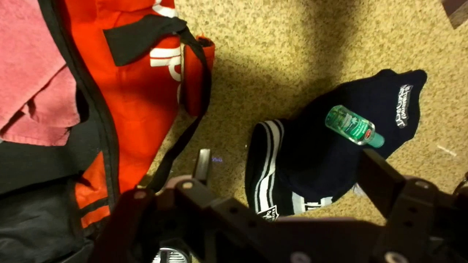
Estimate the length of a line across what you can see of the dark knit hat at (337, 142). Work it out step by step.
Actual size ≈ 32.7 cm
Endpoints: (244, 187), (419, 104)
Apparent size = √((419 − 244)² + (187 − 104)²) = 194 px
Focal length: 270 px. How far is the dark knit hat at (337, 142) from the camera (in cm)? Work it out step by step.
Distance = focal length × actual size ÷ apparent size = 270 × 32.7 ÷ 194 = 45.5 cm
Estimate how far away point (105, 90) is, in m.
0.28
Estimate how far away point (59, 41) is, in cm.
23.0
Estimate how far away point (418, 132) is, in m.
0.50
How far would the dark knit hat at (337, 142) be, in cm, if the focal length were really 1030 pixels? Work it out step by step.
Distance = focal length × actual size ÷ apparent size = 1030 × 32.7 ÷ 194 = 173.6 cm
